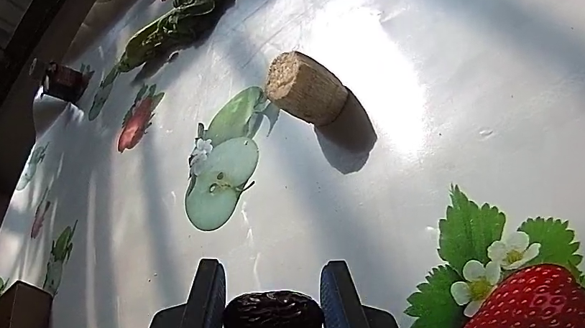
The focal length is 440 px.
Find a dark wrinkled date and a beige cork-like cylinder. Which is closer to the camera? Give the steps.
Dark wrinkled date: at (272, 324), depth ≈ 11.5 cm
Beige cork-like cylinder: at (300, 85), depth ≈ 18.4 cm
Compare the depths: 11.5 < 18.4
Closer to the camera: dark wrinkled date
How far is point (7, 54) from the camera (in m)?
1.611
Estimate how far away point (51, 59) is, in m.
1.481
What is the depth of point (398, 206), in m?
0.154
